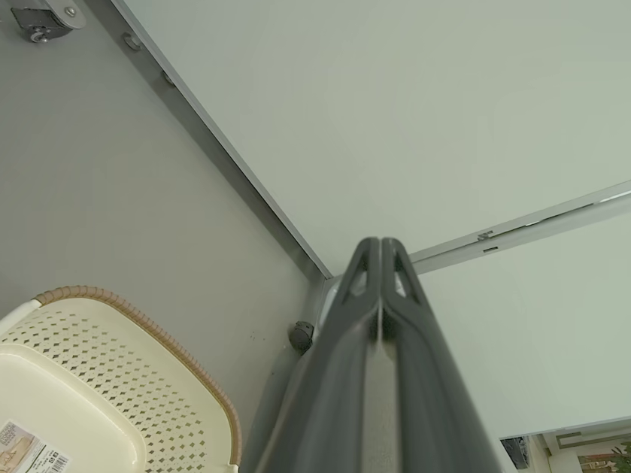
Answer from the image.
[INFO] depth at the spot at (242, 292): 80.5cm.
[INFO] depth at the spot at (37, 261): 51.4cm.
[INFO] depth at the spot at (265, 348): 80.5cm.
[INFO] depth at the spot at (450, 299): 96.6cm.
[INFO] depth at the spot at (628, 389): 107.7cm.
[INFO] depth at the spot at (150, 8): 65.9cm.
